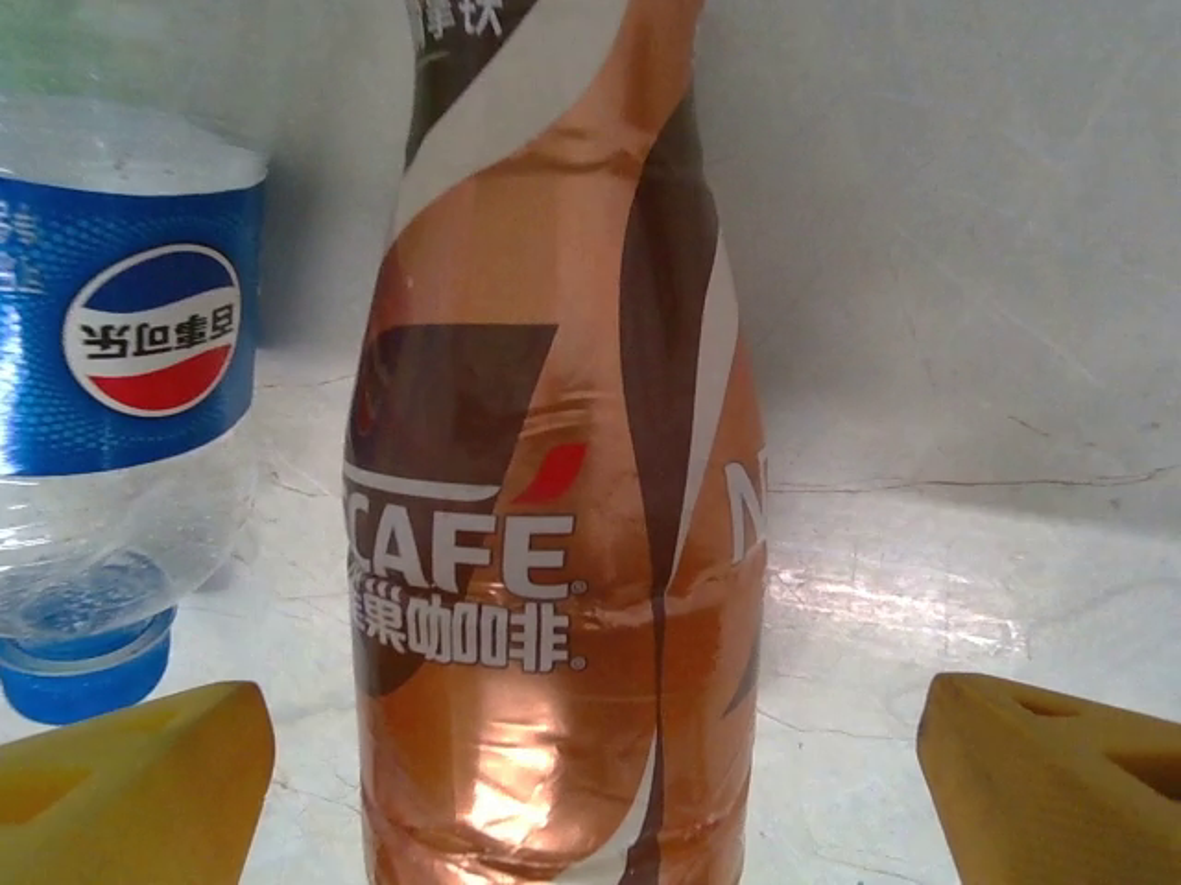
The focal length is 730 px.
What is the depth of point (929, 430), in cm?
11.5
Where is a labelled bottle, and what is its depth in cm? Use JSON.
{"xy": [556, 469], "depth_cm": 7.7}
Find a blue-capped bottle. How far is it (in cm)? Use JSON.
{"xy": [137, 102], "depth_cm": 13.4}
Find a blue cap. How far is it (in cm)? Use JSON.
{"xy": [59, 683], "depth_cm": 13.9}
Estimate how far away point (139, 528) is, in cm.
11.7
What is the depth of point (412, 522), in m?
0.08
